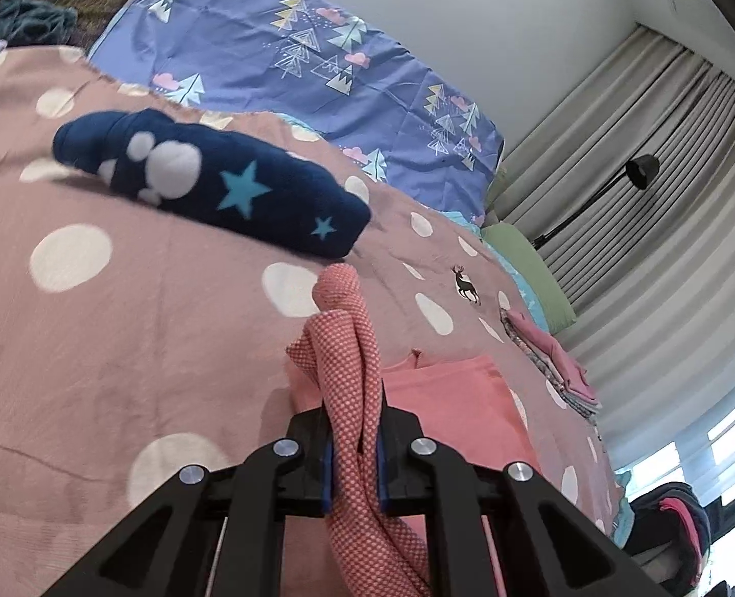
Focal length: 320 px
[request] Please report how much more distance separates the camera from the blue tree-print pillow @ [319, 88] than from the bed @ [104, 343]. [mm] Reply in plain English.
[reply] Seen from the camera, the blue tree-print pillow @ [319, 88] lies further off than the bed @ [104, 343] by about 621 millimeters.
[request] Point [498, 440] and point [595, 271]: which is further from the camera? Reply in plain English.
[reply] Between point [498, 440] and point [595, 271], the more distant from the lens is point [595, 271].
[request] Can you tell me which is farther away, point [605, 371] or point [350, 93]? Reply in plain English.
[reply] Of point [605, 371] and point [350, 93], the more remote from the camera is point [605, 371].
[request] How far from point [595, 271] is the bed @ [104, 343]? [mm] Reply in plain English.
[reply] Taking depth into account, the bed @ [104, 343] and point [595, 271] are 1462 millimeters apart.
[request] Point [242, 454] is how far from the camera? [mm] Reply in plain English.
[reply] The camera depth at point [242, 454] is 157 millimeters.
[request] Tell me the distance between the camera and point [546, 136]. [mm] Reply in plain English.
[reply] The range from the camera to point [546, 136] is 1322 millimeters.
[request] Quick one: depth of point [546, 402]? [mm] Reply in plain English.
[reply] The estimated depth of point [546, 402] from the camera is 458 millimeters.
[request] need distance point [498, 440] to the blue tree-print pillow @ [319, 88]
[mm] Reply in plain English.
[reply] The estimated distance from the blue tree-print pillow @ [319, 88] to point [498, 440] is 939 millimeters.
